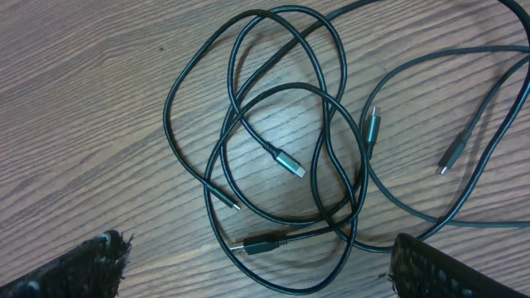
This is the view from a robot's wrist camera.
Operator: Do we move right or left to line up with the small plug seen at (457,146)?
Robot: right
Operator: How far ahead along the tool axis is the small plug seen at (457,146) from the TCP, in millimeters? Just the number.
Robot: 127
